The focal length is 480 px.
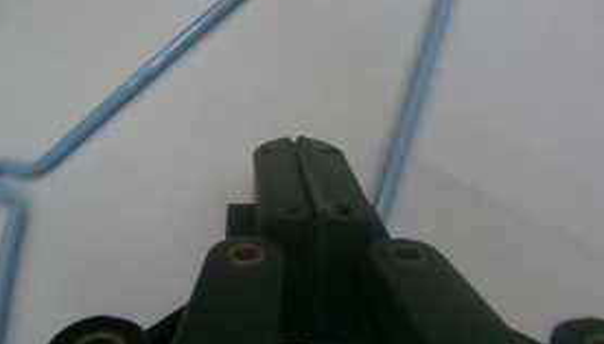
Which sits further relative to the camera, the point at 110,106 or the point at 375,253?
the point at 110,106

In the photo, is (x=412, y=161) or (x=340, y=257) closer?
(x=340, y=257)

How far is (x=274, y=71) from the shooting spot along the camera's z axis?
149 mm

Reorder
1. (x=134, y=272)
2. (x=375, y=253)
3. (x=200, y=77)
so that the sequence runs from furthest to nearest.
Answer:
(x=200, y=77)
(x=134, y=272)
(x=375, y=253)

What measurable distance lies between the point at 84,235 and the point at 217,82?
2.42 inches

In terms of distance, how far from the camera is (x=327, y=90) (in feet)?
0.476

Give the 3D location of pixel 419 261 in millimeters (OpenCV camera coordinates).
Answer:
(17, 13, 74)

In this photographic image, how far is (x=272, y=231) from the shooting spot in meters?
0.078

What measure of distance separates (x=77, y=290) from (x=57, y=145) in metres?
0.046

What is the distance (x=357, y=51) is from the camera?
0.491ft

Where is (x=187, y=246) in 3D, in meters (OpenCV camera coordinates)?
(-0.032, 0.021, 0.129)

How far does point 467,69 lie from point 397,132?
0.098 ft

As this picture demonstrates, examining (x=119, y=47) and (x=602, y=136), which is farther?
(x=119, y=47)

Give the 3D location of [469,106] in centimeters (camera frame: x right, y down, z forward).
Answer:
(4.7, -1.9, 14.1)

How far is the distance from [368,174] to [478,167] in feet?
0.095

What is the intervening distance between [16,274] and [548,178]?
14.8 centimetres

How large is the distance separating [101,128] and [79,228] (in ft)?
0.107

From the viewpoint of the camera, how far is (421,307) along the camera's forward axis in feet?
0.210

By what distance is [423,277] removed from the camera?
0.231 ft

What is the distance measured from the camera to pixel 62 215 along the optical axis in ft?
0.440

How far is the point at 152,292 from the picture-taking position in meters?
0.125

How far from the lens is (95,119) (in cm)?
14.4

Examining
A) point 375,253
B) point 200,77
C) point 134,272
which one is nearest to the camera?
point 375,253
